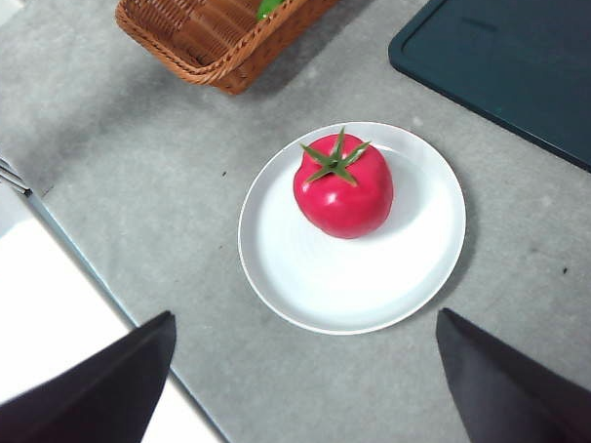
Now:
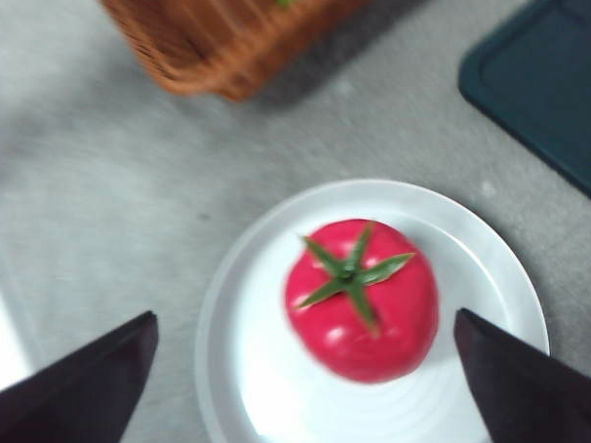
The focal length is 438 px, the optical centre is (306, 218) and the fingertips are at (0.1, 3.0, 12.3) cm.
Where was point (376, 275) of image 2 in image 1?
[351, 159]
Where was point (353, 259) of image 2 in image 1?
[335, 153]
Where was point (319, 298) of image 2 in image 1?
[317, 176]
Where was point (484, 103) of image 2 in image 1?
[407, 68]
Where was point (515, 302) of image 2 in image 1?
[441, 181]
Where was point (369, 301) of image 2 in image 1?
[348, 173]
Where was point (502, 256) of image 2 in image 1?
[430, 154]
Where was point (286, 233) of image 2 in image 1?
[287, 170]
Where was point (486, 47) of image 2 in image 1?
[404, 33]
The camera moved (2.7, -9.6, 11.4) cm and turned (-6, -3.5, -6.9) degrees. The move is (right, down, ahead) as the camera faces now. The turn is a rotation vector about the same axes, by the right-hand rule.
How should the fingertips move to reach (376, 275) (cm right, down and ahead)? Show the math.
Match in image 1: (351, 159)
Lens distortion: small
Corrected for the turn = (351, 159) rotated by (6, 3.5, 6.9) degrees = (389, 119)
Shift in y = 119 - 275 = -156 px
Pixels from centre = 119 - 218 = -99 px
Depth = (focal length · move down - pixels from centre · move ahead) / shift = (438 · (-9.6) - (-99) · 11.4) / (-156) = (-4204.8 - (-1128.6)) / (-156) = -3076.2 / (-156) = 19.7 cm
Right of the camera = (x - centre x) · depth / focal length = (376 - 306) · 19.7 / 438 = 3.1 cm
Down from the camera = (y - centre y) · depth / focal length = (275 - 218) · 19.7 / 438 = 2.6 cm
From the fingertips = (right, down, depth) - fingertips = (3.1, 2.6, 19.7) - (0.1, 3.0, 12.3) = (3.0, -0.4, 7.4) cm
Between the fingers? no
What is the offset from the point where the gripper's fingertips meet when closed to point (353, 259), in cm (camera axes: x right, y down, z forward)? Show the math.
Match in image 1: (335, 153)
Lens distortion: small
Corrected for the turn = (335, 153) rotated by (6, 3.5, 6.9) degrees = (374, 110)
Shift in y = 110 - 259 = -149 px
Pixels from centre = 110 - 218 = -108 px
Depth = (focal length · move down - pixels from centre · move ahead) / shift = (438 · (-9.6) - (-108) · 11.4) / (-149) = (-4204.8 - (-1231.2)) / (-149) = -2973.6 / (-149) = 20.0 cm
Right of the camera = (x - centre x) · depth / focal length = (353 - 306) · 20.0 / 438 = 2.1 cm
Down from the camera = (y - centre y) · depth / focal length = (259 - 218) · 20.0 / 438 = 1.9 cm
From the fingertips = (right, down, depth) - fingertips = (2.1, 1.9, 20.0) - (0.1, 3.0, 12.3) = (2.0, -1.1, 7.7) cm
Between the fingers? no
